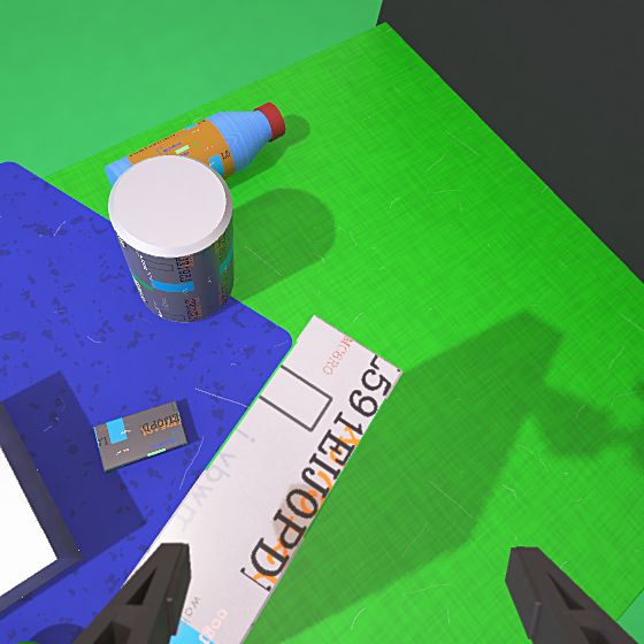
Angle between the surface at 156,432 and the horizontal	0°
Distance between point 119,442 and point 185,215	16.1cm
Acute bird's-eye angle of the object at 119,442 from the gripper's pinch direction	22°
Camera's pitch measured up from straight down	24°
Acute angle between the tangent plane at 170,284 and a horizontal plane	90°
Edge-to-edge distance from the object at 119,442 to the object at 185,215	6.1cm
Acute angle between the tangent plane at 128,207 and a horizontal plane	0°
